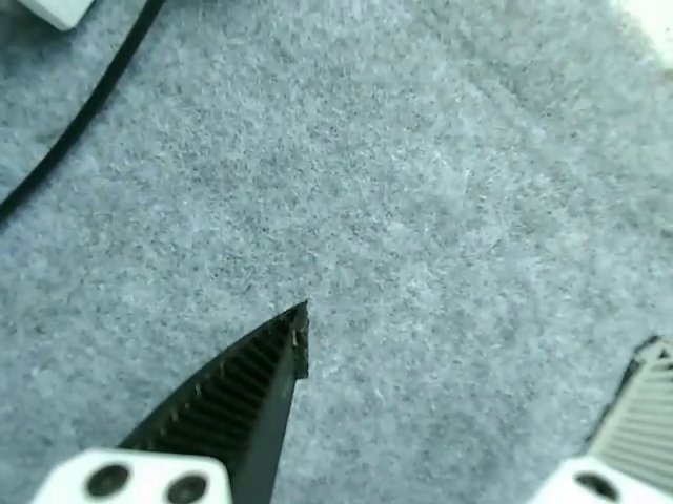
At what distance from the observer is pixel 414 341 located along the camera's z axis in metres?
0.135

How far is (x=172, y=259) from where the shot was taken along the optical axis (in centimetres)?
13.2

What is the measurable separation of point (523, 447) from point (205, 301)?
10.1cm

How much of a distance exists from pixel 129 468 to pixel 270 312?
0.214 ft

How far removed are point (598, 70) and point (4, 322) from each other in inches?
7.07

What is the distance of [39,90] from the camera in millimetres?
128

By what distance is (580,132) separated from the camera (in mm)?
134

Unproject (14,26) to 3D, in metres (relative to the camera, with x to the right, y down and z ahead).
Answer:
(-0.086, -0.061, 0.126)

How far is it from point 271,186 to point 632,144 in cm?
10.3

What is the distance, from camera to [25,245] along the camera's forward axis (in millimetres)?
131

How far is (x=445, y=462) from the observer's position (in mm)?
138

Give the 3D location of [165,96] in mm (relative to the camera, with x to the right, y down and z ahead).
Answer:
(-46, -42, 129)

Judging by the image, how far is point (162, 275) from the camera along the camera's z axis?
132mm

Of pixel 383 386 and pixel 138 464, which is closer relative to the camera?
pixel 138 464

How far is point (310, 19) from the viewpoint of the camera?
0.424 ft

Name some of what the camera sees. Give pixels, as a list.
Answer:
- black cable (79, 117)

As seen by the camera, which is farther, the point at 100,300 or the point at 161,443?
the point at 100,300
